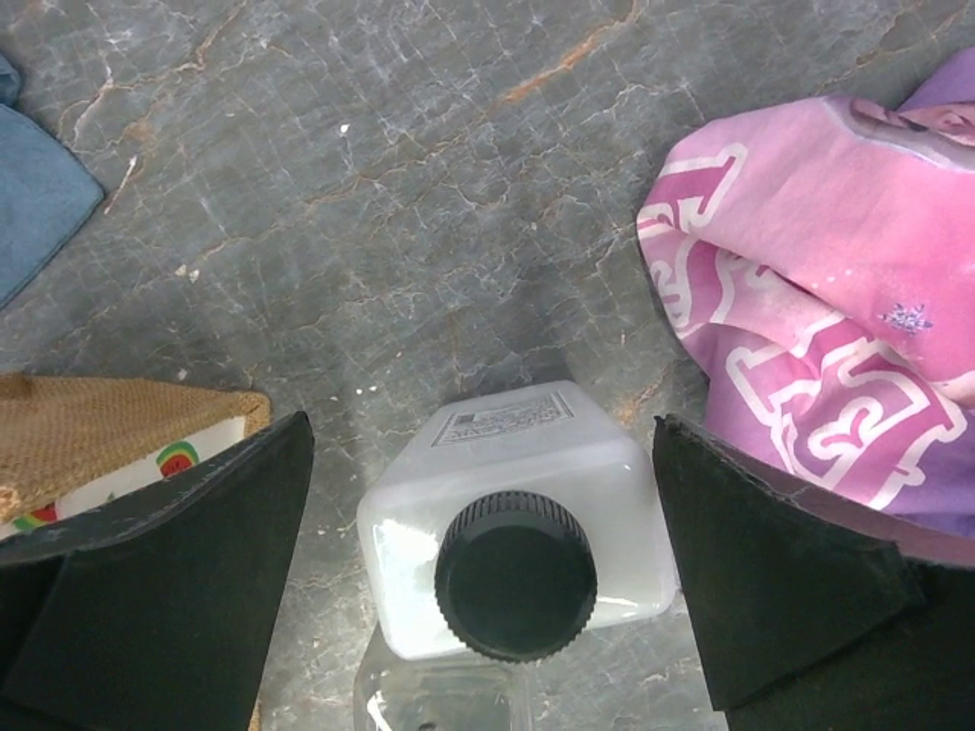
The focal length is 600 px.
The white dark-capped bottle sits 3.2 centimeters from the gripper's fingertips.
